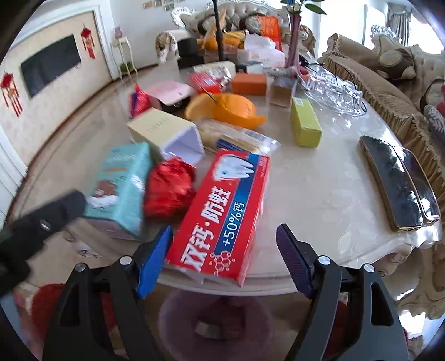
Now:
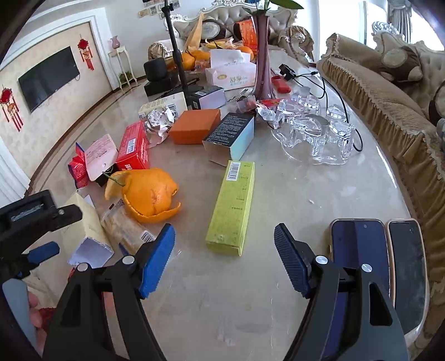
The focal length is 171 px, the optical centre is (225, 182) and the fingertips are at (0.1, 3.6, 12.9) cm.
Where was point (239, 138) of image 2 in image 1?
[293, 88]
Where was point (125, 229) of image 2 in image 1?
[223, 130]
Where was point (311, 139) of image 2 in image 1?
[333, 98]
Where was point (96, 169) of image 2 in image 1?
[171, 97]
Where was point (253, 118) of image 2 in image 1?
[296, 80]
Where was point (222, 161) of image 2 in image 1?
[283, 102]
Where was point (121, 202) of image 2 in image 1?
[206, 118]
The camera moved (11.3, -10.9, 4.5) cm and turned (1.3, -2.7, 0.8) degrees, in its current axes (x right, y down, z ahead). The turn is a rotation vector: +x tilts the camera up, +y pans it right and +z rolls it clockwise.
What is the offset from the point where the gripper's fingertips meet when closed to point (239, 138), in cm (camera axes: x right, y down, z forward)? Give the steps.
Match in image 1: (293, 88)
Lens distortion: too large to triangulate
Estimated depth ≈ 20.2 cm
Right of the camera = (x - centre x) · depth / focal length = (239 - 225) · 20.2 / 171 = 1.7 cm
Down from the camera = (y - centre y) · depth / focal length = (138 - 182) · 20.2 / 171 = -5.2 cm
From the fingertips = (right, down, depth) - fingertips = (1.7, -5.2, 20.2) - (0.1, 3.6, 12.9) = (1.6, -8.8, 7.3) cm
Between the fingers? no
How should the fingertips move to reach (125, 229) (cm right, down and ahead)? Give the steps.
Match in image 1: (223, 130)
Lens distortion: too large to triangulate
Estimated depth ≈ 15.4 cm
Right of the camera ≈ -10.6 cm
Down from the camera ≈ 5.1 cm
From the fingertips = (right, down, depth) - fingertips = (-10.6, 5.1, 15.4) - (0.1, 3.6, 12.9) = (-10.7, 1.5, 2.5) cm
Between the fingers? no
